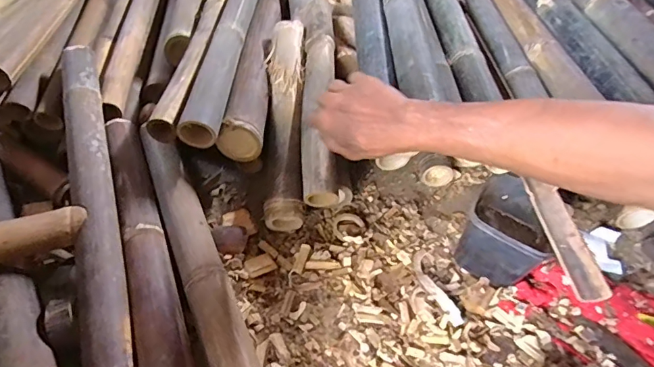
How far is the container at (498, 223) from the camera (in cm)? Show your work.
Opposite edges: (487, 180), (527, 275)
Physical size ≈ 14.9 cm
Size in the image = √((527 - 487)² + (275 - 180)²) = 103 px
Focal length ≈ 440 px
Depth = focal length × physical size / size in the image = 440 × 14.9 / 103 = 63.7 cm
